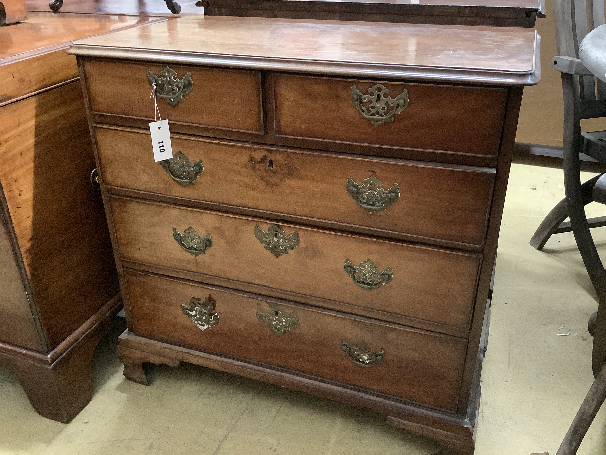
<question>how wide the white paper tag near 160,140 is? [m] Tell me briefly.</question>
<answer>My estimate is 0.03 m.</answer>
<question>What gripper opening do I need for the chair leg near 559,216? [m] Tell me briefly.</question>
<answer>0.05 m or so.</answer>
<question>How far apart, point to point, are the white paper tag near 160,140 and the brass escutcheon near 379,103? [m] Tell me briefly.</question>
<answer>Around 0.42 m, point to point.</answer>
